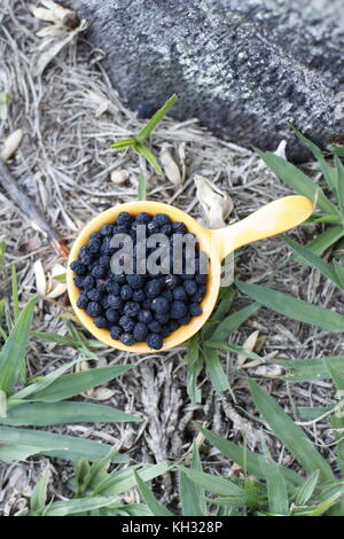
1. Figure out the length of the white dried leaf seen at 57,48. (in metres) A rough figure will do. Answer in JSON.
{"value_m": 0.05}
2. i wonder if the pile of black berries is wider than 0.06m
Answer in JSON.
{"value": true}
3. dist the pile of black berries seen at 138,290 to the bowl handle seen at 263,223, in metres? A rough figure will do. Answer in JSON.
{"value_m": 0.08}
